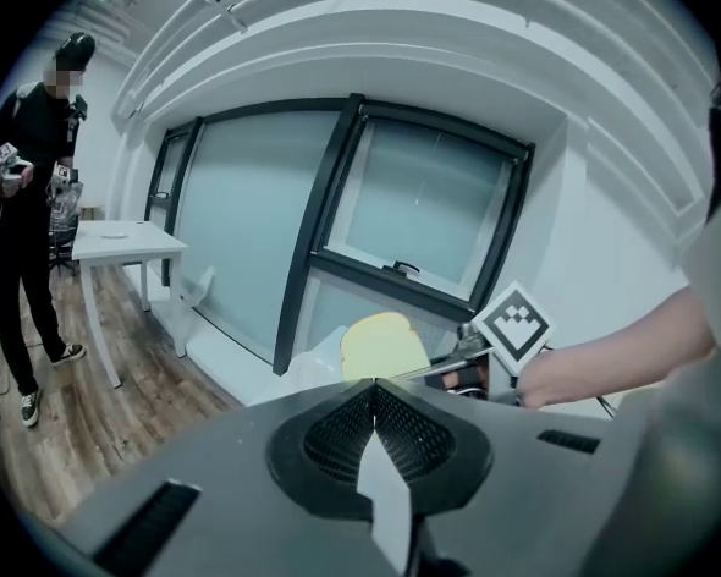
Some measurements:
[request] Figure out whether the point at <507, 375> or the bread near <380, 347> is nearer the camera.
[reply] point at <507, 375>
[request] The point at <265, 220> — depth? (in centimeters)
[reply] 104.1
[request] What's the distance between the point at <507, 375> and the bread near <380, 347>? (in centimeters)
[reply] 14.2
